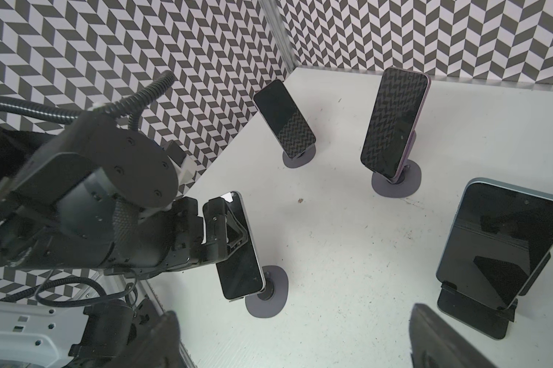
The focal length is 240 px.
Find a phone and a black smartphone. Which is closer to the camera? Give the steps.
Phone: pixel (404, 86), depth ≈ 33.5 cm
Black smartphone: pixel (274, 102), depth ≈ 49.7 cm
Compare the depths: 33.5 < 49.7
Closer: phone
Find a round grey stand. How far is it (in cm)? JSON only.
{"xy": [262, 308], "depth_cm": 41.5}
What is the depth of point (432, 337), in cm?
7.6
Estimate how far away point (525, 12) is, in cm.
38.7
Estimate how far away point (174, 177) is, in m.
0.18
